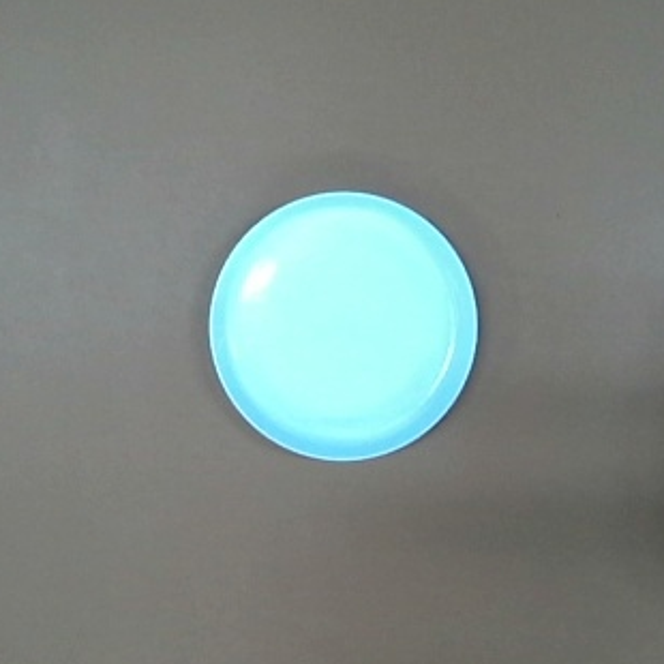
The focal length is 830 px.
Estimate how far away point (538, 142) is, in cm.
58.1
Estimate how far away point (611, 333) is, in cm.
59.7
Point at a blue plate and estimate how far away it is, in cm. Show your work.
Position in the image: (343, 324)
Edges: (210, 326), (476, 326)
Span in pixels = 476 - 210 = 266 px
Physical span ≈ 18.6 cm
Depth = focal length · physical span / span in pixels = 830 · 18.6 / 266 = 58.0 cm
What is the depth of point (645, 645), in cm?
62.4
